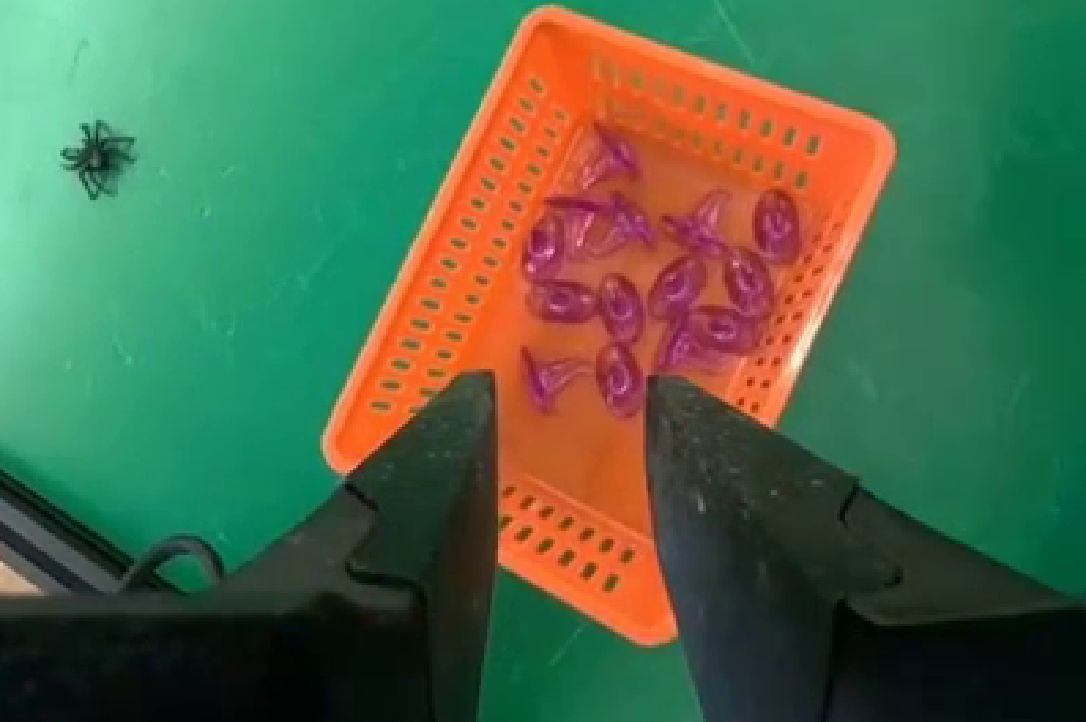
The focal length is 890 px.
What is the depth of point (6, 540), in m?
0.33
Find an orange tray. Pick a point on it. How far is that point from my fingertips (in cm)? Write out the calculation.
Where the fingertips would meet: at (574, 411), depth ≈ 11.0 cm
Orange tray: at (433, 307), depth ≈ 27.7 cm
Ahead = object depth − fingertip depth = 27.7 − 11.0 = 16.7 cm
Right of the fingertips ≈ -2.8 cm
Down from the fingertips ≈ -0.3 cm
Distance = √(ahead² + right² + down²) = √(16.7² + (-2.8)² + (-0.3)²) = 16.9 cm
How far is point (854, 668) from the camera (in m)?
0.06
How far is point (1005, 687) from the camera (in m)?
0.04
